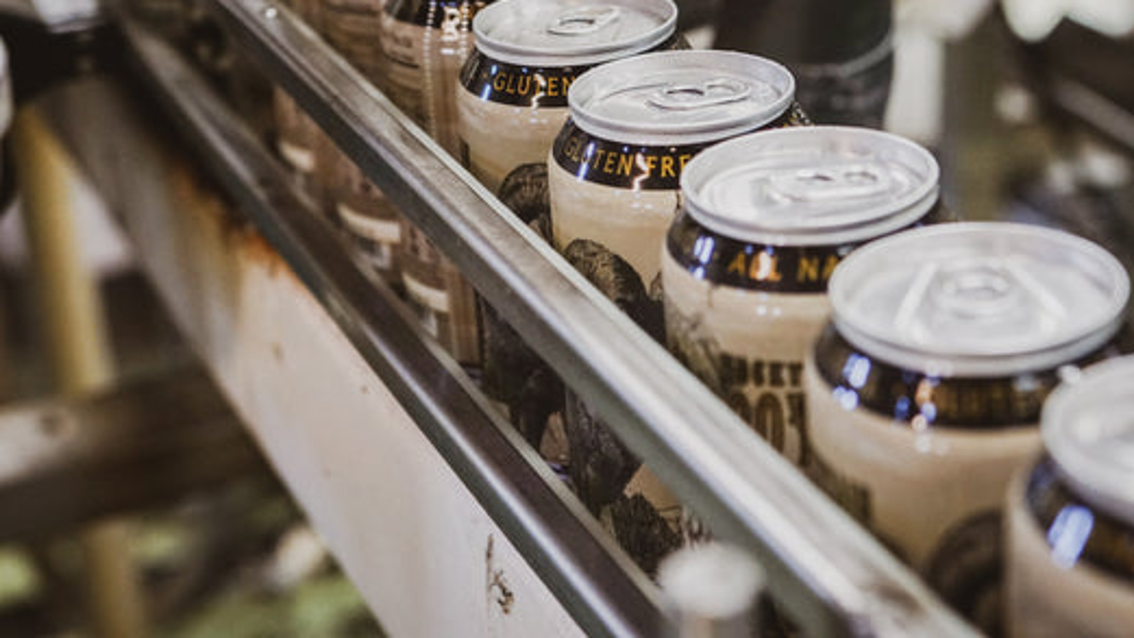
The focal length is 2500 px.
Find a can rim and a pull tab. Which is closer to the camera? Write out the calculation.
Can rim: at (978, 360), depth ≈ 45.0 cm
Pull tab: at (830, 186), depth ≈ 52.3 cm
Comparison: 45.0 < 52.3
Answer: can rim
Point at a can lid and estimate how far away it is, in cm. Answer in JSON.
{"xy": [978, 299], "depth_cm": 47.4}
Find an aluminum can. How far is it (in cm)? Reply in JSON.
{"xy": [632, 229], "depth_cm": 54.1}
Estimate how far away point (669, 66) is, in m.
0.581
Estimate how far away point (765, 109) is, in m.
0.551
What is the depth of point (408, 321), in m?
0.654
